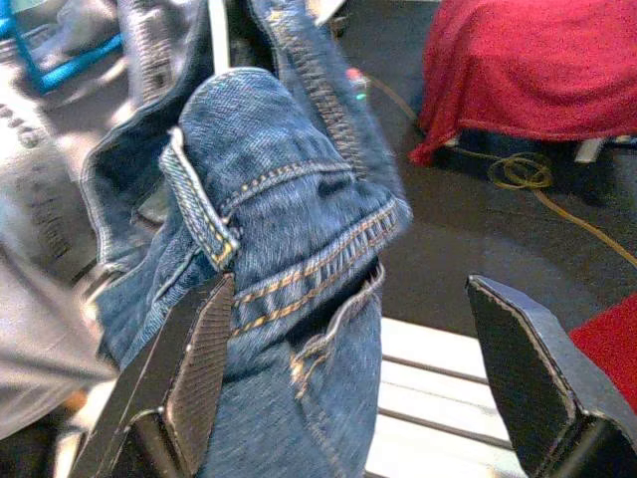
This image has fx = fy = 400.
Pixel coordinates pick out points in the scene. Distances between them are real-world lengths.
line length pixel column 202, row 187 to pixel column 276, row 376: 59 mm
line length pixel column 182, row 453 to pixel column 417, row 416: 908 mm
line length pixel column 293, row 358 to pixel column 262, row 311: 18 mm
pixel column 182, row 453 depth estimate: 71 mm
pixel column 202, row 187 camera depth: 122 mm
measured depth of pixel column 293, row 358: 116 mm
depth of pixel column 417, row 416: 870 mm
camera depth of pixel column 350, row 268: 128 mm
